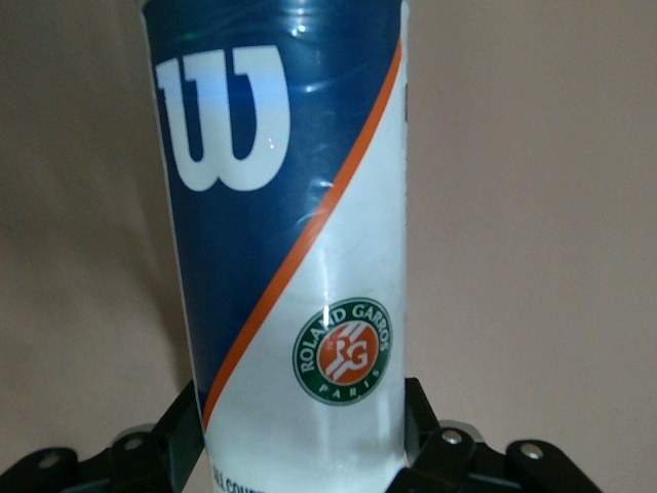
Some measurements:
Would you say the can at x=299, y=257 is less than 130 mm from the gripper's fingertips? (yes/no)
Yes.

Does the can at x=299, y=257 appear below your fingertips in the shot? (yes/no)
No.

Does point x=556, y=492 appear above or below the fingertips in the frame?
Below.

